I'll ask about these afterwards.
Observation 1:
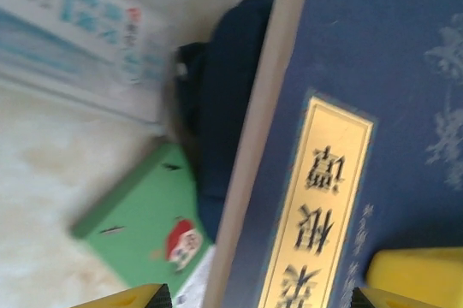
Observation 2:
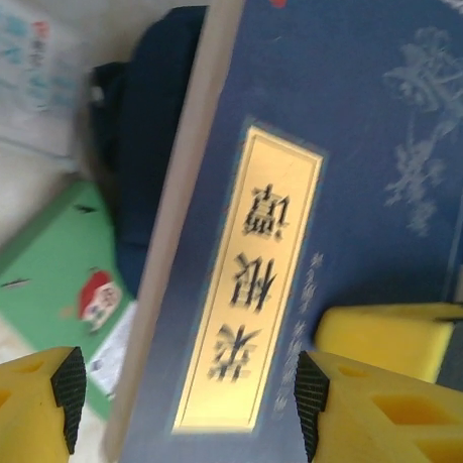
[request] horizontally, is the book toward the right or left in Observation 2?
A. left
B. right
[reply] B
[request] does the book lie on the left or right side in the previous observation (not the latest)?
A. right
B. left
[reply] A
